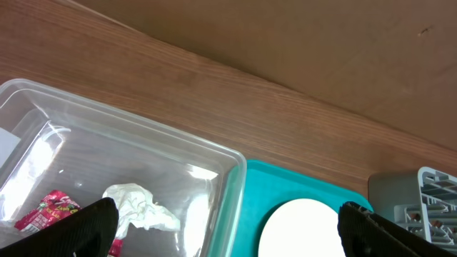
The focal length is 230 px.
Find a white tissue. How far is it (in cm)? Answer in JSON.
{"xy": [140, 213], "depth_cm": 31.3}
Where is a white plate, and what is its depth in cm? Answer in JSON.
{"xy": [300, 229], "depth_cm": 41.2}
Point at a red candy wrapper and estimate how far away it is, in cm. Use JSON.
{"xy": [58, 206], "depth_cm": 30.4}
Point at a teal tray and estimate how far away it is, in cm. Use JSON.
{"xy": [276, 185], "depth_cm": 43.1}
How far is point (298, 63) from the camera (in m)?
0.46
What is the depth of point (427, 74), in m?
0.40
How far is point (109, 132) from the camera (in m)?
0.38
